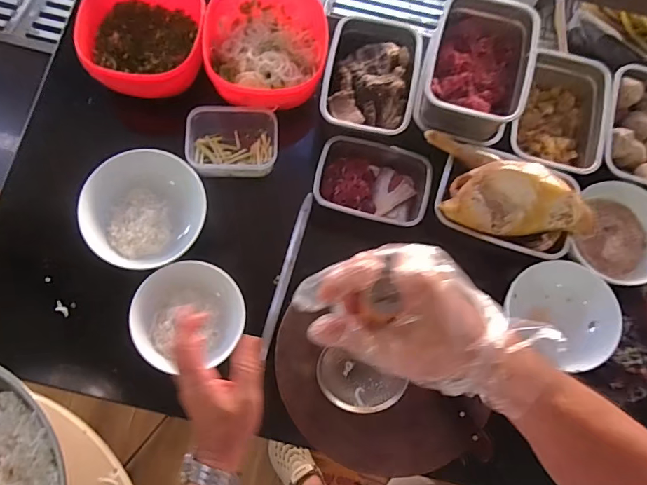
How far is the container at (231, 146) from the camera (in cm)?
74.3
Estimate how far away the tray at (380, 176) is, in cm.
72.5
